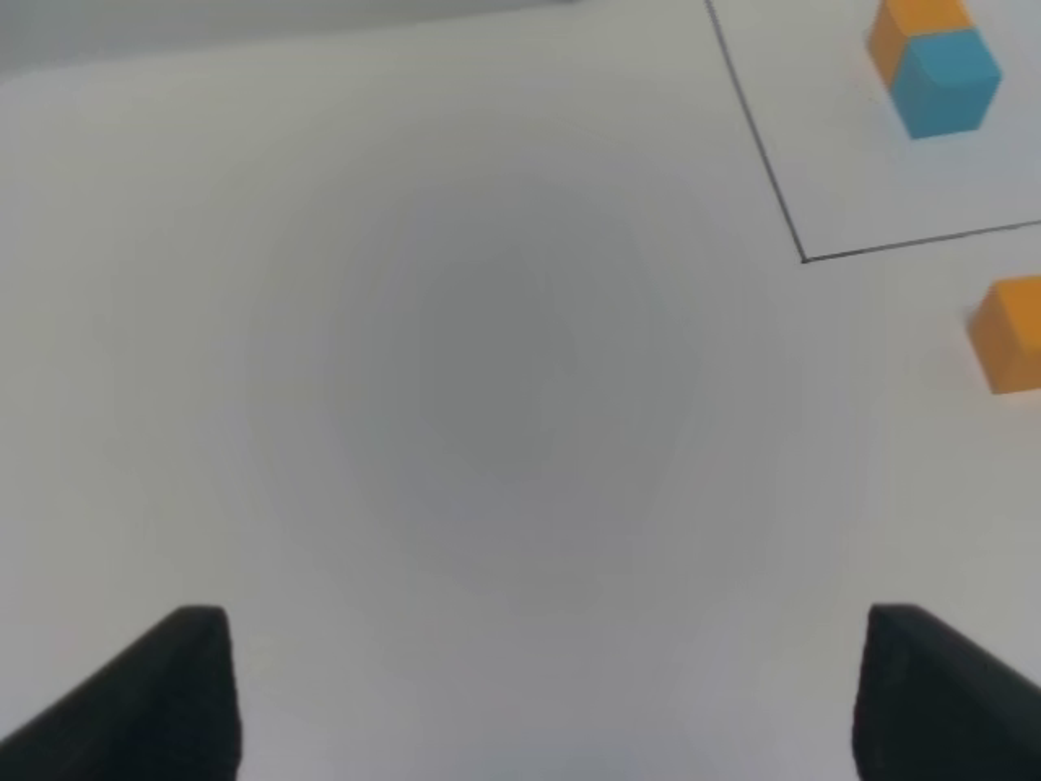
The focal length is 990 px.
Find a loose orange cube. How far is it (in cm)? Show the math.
Location: (1012, 334)
Edge pixels: (1004, 280), (1004, 392)
Size in the image = 392 - 280 = 112 px
Physical size: about 5.1 cm
Depth = focal length * physical size / size in the image = 990 * 5.1 / 112 = 45.1 cm
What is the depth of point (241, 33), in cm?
62.1
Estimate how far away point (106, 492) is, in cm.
46.6
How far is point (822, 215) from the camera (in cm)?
52.3
